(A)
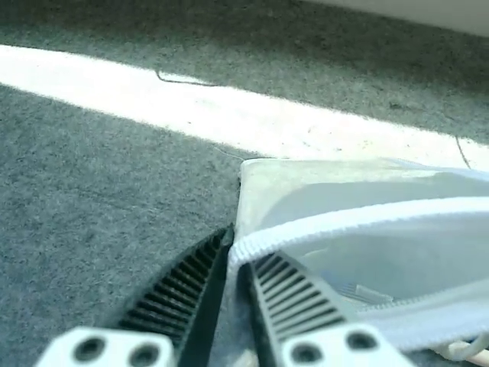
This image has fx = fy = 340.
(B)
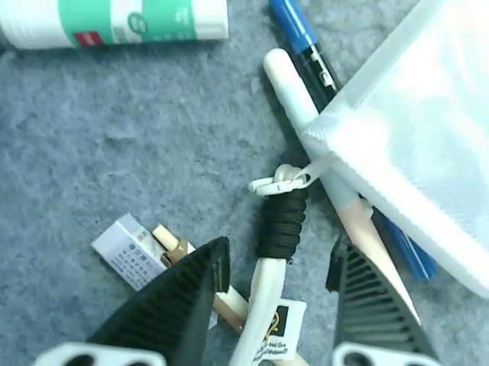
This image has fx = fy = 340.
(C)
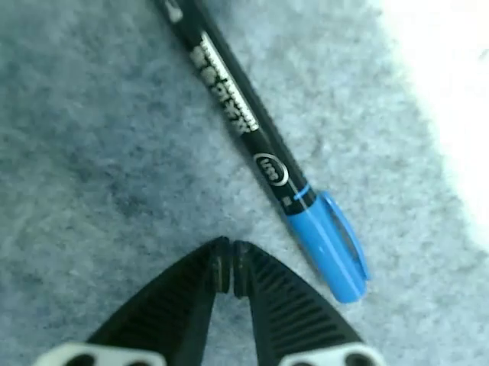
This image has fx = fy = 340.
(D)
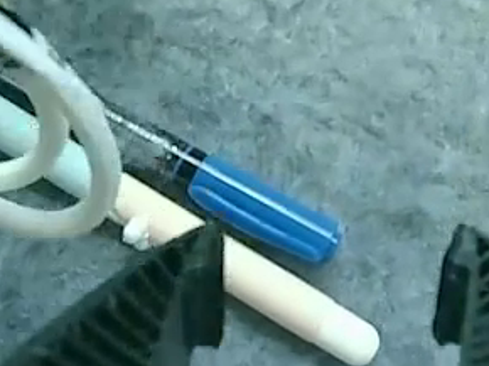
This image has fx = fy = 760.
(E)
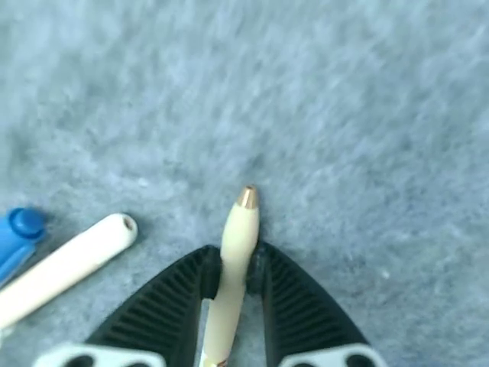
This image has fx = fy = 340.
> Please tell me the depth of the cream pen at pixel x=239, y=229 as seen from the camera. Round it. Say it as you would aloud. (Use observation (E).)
eleven centimetres
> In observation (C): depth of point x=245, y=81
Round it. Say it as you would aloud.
nine centimetres
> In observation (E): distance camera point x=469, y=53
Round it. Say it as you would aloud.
nine centimetres
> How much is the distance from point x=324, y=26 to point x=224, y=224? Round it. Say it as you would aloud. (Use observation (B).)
ten centimetres
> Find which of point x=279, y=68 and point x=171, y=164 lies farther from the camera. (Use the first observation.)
point x=279, y=68
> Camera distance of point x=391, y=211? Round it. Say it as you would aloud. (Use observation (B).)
fourteen centimetres
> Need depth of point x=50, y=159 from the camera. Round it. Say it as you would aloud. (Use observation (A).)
thirty centimetres
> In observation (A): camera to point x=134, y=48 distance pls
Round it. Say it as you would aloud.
thirty-six centimetres
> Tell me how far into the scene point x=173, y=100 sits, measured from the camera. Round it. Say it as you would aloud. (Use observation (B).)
fourteen centimetres
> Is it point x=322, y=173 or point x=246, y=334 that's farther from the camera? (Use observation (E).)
point x=246, y=334
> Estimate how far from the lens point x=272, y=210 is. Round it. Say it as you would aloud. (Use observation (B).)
fifteen centimetres
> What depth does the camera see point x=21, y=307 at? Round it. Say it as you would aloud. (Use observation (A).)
twenty-four centimetres
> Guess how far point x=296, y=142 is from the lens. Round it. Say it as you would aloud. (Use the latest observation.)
ten centimetres
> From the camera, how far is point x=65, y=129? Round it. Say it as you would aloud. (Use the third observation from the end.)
ten centimetres
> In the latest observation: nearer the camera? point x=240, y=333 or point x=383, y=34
point x=383, y=34
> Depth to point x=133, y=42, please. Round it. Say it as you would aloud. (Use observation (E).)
nine centimetres
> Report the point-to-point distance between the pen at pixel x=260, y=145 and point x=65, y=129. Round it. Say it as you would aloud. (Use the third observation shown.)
six centimetres
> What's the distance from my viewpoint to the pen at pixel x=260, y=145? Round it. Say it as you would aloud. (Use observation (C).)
ten centimetres
